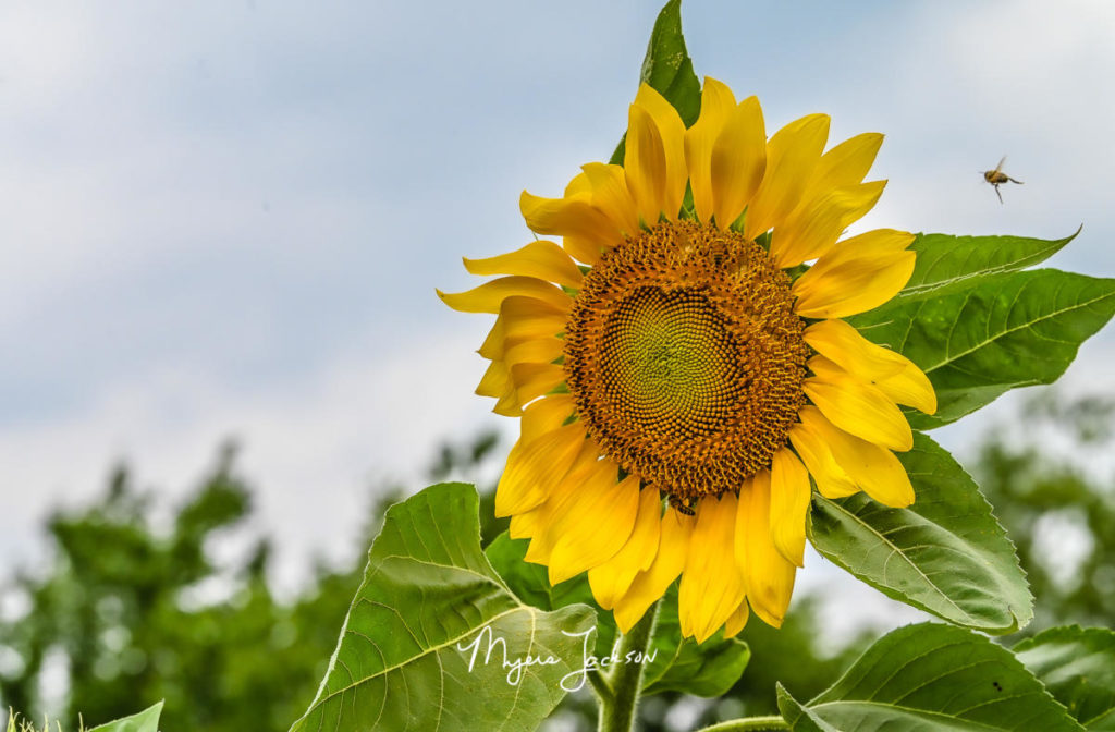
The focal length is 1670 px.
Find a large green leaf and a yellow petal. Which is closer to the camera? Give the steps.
Large green leaf: at (663, 644), depth ≈ 64.3 cm
Yellow petal: at (761, 553), depth ≈ 54.0 cm
Comparison: 54.0 < 64.3
Closer: yellow petal
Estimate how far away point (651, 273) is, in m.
0.563
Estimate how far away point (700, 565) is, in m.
0.556
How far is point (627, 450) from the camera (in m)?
0.570
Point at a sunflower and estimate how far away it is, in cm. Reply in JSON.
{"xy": [697, 360], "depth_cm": 56.5}
